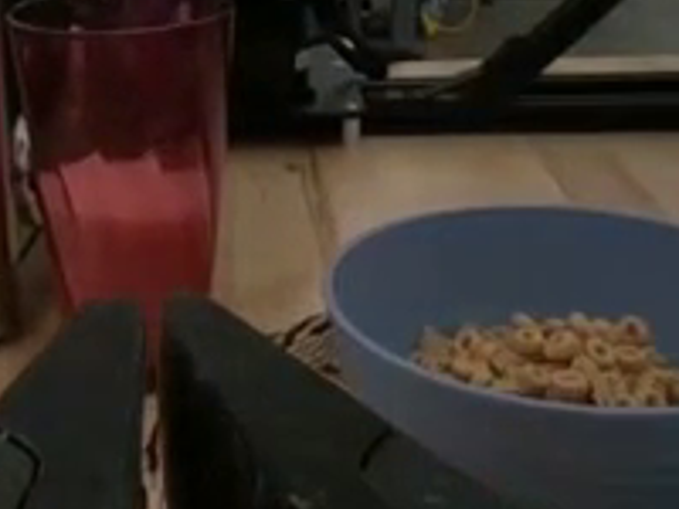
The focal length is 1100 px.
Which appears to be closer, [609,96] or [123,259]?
[123,259]

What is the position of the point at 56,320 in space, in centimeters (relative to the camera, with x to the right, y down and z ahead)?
(-13.3, 3.2, 51.0)

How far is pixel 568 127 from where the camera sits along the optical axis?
789 millimetres

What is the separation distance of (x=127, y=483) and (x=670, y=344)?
0.385 meters

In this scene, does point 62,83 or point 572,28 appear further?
point 572,28

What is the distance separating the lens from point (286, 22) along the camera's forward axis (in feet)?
2.425

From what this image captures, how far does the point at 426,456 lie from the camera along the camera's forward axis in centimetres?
7.6

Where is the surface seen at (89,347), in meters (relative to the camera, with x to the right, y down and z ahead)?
(-0.020, 0.008, 0.089)

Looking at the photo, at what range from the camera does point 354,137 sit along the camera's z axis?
0.764m

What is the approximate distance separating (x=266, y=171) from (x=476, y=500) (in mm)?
644

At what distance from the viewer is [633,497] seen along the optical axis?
32.9 cm

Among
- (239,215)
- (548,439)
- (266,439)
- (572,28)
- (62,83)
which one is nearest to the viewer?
(266,439)

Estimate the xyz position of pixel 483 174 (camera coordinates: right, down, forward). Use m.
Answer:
(0.083, -0.050, 0.710)

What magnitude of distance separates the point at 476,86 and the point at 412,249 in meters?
0.367

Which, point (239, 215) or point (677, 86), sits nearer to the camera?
point (239, 215)

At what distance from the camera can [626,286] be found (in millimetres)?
440

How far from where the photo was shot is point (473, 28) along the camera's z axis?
4622 mm

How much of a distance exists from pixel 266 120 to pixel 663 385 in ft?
1.386

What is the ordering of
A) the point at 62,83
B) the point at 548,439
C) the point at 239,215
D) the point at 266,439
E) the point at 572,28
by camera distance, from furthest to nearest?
the point at 572,28, the point at 239,215, the point at 62,83, the point at 548,439, the point at 266,439

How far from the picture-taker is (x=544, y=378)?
38.4cm

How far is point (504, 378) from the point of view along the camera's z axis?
0.383 m

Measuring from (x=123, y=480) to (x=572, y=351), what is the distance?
34.6 cm

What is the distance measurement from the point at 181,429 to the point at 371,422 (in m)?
0.021
